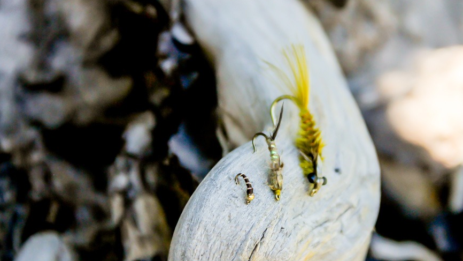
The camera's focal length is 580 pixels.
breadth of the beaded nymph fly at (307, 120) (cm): 1.0
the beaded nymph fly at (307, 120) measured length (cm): 3.9
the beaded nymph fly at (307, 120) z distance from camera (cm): 15.0
